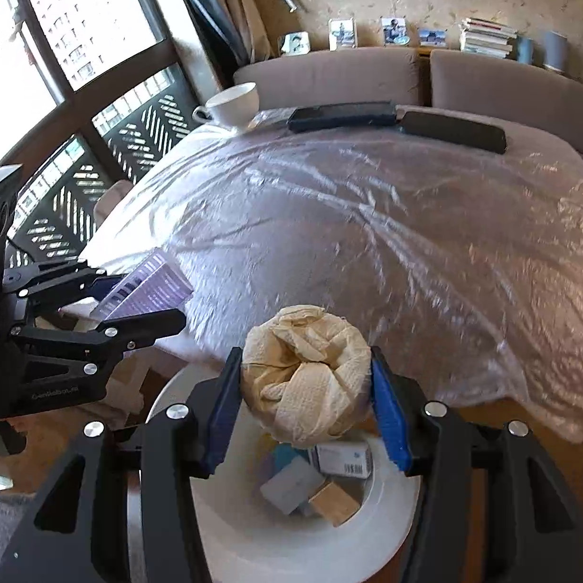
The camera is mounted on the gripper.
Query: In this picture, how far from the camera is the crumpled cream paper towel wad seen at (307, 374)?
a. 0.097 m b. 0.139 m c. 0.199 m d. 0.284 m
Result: a
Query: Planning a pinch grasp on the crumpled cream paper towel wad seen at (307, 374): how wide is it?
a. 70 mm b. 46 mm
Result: b
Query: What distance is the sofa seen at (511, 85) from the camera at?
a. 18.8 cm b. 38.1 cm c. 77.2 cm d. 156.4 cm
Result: c
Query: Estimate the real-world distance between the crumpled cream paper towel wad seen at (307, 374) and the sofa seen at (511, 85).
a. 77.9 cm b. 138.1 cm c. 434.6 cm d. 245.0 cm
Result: b
